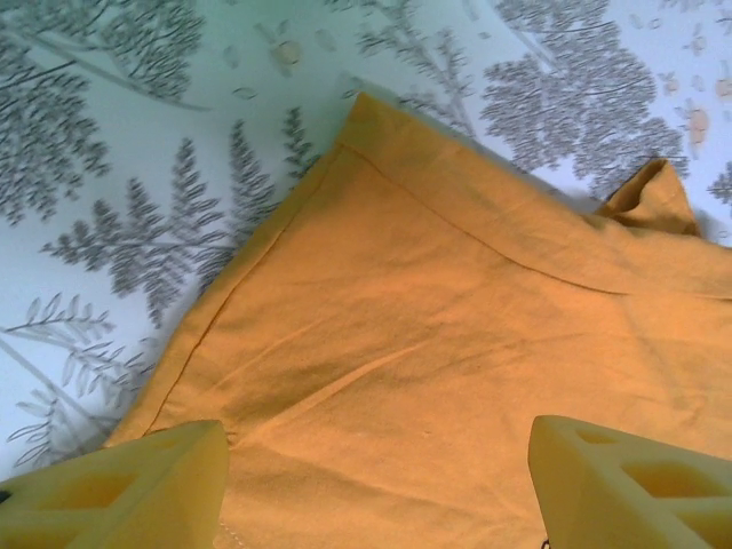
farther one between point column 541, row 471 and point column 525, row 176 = point column 525, row 176
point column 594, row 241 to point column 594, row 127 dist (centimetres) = 5
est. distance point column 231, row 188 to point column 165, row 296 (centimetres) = 4
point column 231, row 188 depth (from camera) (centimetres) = 15
